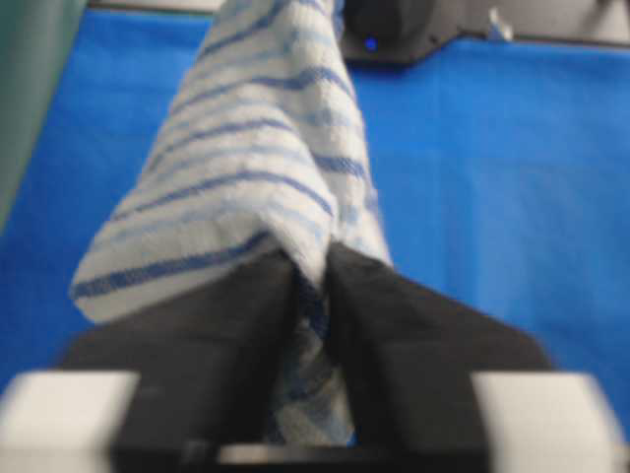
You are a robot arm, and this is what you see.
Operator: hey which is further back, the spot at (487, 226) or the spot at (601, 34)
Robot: The spot at (601, 34).
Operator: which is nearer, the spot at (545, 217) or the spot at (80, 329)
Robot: The spot at (80, 329).
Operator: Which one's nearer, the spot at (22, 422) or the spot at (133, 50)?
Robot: The spot at (22, 422).
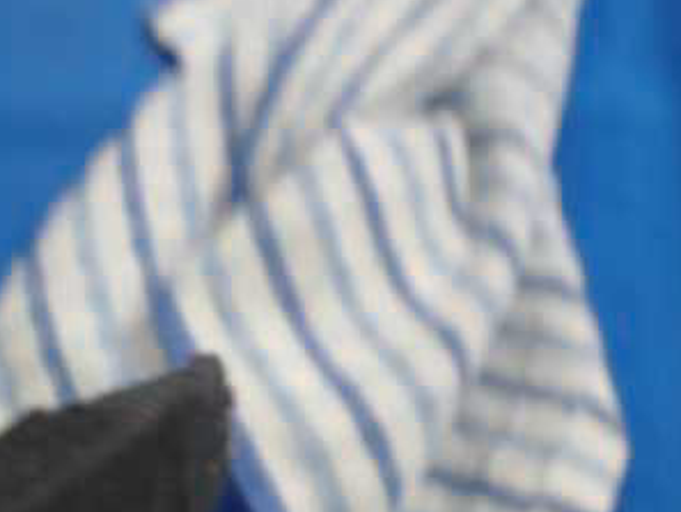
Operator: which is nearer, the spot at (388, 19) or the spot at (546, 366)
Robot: The spot at (546, 366).
